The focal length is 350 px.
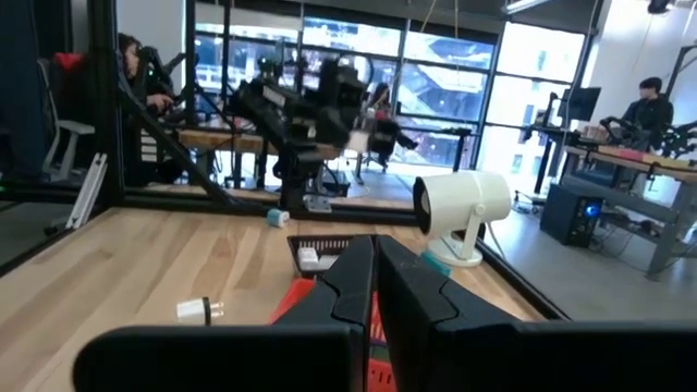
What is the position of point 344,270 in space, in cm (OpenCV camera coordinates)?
(0.0, 1.7, 8.0)

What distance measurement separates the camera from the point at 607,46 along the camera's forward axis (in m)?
4.11

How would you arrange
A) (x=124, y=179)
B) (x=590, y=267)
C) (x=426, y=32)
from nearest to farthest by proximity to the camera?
(x=124, y=179)
(x=590, y=267)
(x=426, y=32)

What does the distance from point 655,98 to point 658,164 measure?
942 mm

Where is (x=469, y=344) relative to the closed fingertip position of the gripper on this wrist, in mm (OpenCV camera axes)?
(5, 1, -65)

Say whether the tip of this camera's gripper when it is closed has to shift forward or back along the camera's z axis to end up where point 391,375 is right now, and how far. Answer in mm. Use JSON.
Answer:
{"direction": "forward", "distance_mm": 200}

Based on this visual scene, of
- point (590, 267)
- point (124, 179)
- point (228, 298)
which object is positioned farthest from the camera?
point (590, 267)

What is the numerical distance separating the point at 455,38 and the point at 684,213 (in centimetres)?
282.1

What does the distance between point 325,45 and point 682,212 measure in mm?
3616

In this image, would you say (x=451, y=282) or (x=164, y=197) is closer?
(x=451, y=282)

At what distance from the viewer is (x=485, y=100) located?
4347 mm

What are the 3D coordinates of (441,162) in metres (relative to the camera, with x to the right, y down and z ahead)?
(1.187, -0.378, 4.427)

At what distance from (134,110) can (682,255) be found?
3.58 metres

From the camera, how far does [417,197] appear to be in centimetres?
66.0

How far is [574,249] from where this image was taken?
296.7 centimetres

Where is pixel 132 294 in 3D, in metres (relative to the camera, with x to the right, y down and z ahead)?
(-0.270, 0.128, 0.444)

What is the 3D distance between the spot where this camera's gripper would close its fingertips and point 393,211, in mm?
732

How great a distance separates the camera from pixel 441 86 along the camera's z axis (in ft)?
14.11

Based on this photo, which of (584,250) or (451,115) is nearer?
(584,250)

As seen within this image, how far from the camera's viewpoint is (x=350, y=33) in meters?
4.12

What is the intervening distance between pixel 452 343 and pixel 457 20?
4.70m

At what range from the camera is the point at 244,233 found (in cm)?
66.4

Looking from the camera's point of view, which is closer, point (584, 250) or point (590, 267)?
point (590, 267)

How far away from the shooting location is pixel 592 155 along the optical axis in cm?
316.6

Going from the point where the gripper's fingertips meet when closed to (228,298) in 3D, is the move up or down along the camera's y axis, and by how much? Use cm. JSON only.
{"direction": "down", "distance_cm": 11.9}

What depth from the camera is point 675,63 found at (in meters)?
3.25

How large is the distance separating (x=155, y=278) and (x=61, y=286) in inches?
4.08
